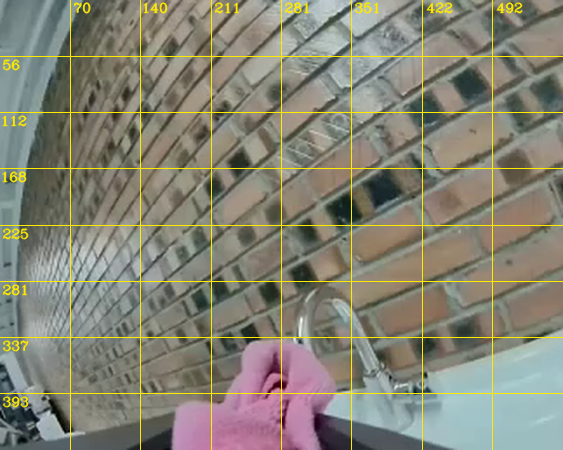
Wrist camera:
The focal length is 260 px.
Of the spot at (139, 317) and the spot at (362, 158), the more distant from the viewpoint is the spot at (139, 317).
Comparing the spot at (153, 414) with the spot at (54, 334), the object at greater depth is the spot at (54, 334).
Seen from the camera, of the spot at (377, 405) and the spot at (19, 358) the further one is the spot at (19, 358).
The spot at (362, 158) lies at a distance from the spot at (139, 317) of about 779 mm.
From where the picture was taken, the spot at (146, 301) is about 706 mm away.
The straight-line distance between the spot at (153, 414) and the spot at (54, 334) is 1402 mm.
